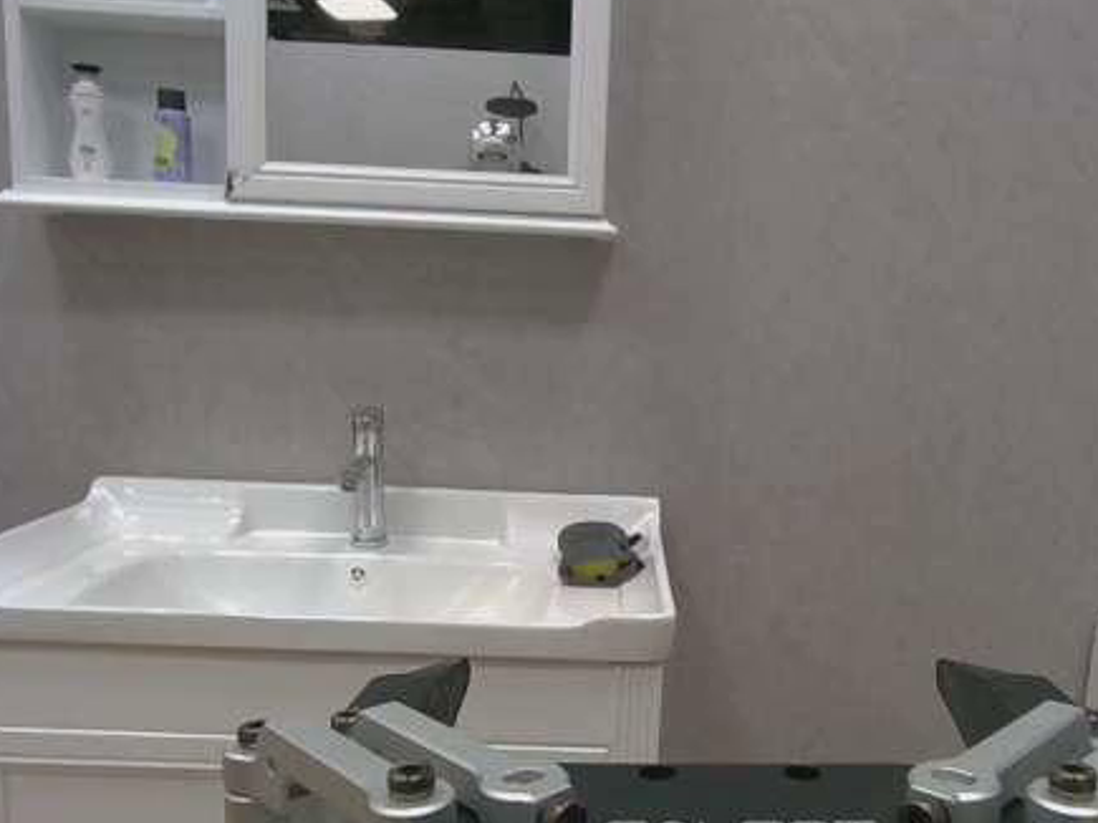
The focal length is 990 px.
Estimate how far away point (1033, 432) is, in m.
1.471
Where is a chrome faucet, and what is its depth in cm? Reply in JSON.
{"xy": [362, 475], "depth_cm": 134.1}
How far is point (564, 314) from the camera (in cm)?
141.6
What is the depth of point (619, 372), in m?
1.433
